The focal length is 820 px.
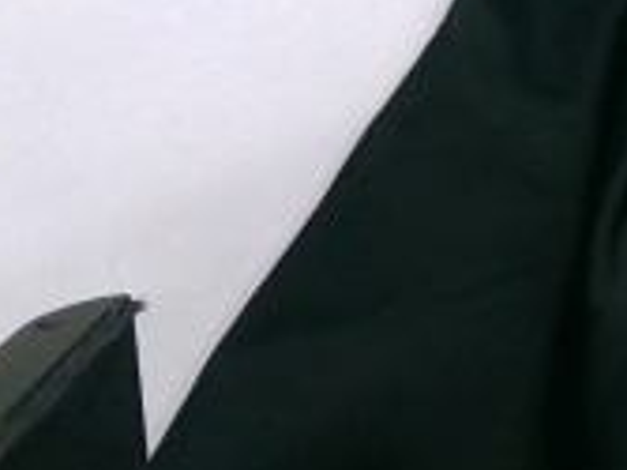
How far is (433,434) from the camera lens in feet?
0.473

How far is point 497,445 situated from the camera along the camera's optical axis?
0.142 metres

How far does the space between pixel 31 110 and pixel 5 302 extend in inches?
2.16

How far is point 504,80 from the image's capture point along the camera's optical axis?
7.56 inches

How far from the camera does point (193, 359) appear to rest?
162 millimetres

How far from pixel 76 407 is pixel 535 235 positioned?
0.110 metres

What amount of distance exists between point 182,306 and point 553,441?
7.8 centimetres

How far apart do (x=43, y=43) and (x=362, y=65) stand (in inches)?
3.27

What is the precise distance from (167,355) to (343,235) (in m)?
0.043

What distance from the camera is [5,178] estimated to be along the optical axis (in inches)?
7.60

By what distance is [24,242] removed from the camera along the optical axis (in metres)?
0.182

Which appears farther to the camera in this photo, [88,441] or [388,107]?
[388,107]

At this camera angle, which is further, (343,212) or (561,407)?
(343,212)

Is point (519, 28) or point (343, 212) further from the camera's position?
point (519, 28)

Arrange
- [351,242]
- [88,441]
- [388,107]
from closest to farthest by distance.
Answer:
[88,441], [351,242], [388,107]

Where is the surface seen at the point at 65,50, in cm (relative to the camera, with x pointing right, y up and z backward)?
(-6.2, 4.7, -21.8)

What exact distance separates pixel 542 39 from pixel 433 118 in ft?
0.124

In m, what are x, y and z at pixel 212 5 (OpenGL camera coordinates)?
(-0.026, 0.061, -0.225)

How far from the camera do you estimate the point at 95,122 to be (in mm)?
202

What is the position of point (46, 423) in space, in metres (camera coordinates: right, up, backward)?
(-0.024, -0.017, -0.076)

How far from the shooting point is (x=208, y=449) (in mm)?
145

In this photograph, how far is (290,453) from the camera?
0.471 ft

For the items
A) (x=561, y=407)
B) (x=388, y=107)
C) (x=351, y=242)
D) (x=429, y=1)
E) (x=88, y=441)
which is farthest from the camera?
(x=429, y=1)
